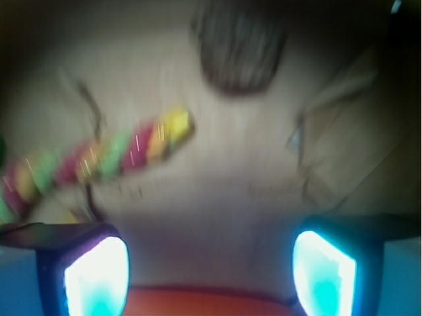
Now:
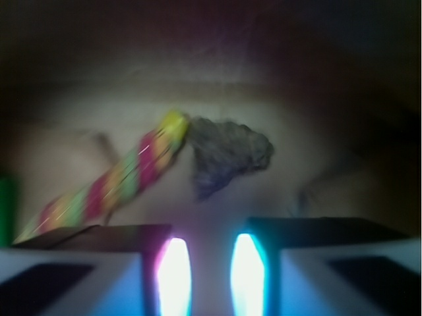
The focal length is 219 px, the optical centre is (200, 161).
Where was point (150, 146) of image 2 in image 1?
moved
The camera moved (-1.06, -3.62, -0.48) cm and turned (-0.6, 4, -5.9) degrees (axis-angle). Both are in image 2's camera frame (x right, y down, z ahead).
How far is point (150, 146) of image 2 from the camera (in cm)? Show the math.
Match in image 1: it moved, so can't triangulate
Estimated depth ≈ 10.5 cm
